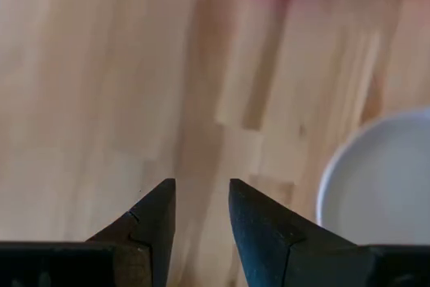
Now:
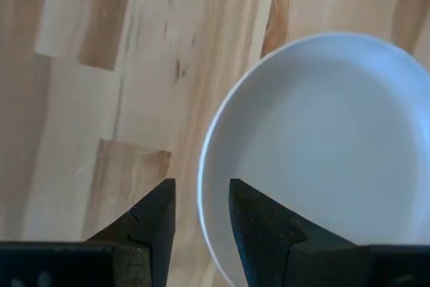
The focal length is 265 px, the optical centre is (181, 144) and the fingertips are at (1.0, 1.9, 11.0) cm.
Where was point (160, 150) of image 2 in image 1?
[288, 182]
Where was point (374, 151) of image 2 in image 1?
out of view
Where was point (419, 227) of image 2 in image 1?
out of view
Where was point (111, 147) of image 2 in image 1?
[258, 180]
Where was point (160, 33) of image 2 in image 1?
[290, 105]
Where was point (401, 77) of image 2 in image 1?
out of view
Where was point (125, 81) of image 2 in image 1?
[267, 138]
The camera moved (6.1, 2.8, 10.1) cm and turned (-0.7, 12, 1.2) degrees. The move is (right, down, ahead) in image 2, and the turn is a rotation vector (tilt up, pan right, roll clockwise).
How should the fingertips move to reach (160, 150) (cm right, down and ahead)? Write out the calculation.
In image 1: (288, 182)
Lens distortion: small
Corrected for the turn = (288, 182) rotated by (0.7, -12, -1.2) degrees = (228, 175)
Shift in x = 228 - 160 = 68 px
Pixels from centre = 228 - 181 = 47 px
Depth = (focal length * move right - pixels from centre * move ahead) / shift = (265 * 6.1 - 47 * 10.1) / 68 = (1616.5 - 474.7) / 68 = 1141.8 / 68 = 16.8 cm
Right of the camera = (x - centre x) * depth / focal length = (160 - 181) * 16.8 / 265 = -1.3 cm
Down from the camera = (y - centre y) * depth / focal length = (150 - 144) * 16.8 / 265 = 0.4 cm
Offset = (right, down, depth) - fingertips = (-1.3, 0.4, 16.8) - (1.0, 1.9, 11.0) = (-2.3, -1.5, 5.8) cm
Between the fingers? no
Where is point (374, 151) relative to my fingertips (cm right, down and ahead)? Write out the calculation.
In image 1: out of view, so can't triangulate
Estimated depth ~ 19.5 cm
Right of the camera ~ 14.4 cm
Down from the camera ~ 0.5 cm
Offset = (right, down, depth) - fingertips = (14.4, 0.5, 19.5) - (1.0, 1.9, 11.0) = (13.4, -1.4, 8.5) cm
Between the fingers? no
